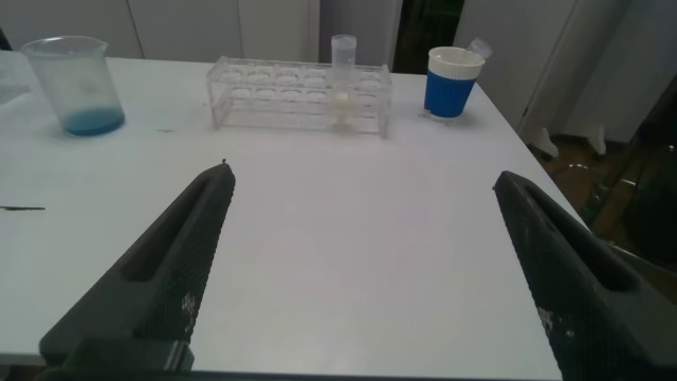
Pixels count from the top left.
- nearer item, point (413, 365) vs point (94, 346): Point (94, 346).
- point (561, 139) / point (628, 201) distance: 23 inches.
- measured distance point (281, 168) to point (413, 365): 10 inches.
